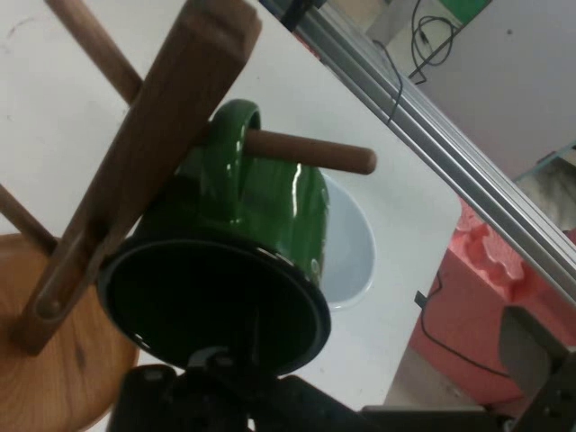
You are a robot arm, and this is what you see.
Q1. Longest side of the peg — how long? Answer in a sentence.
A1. It comes to about 46 millimetres.

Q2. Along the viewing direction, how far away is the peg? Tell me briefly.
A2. Maybe 185 millimetres.

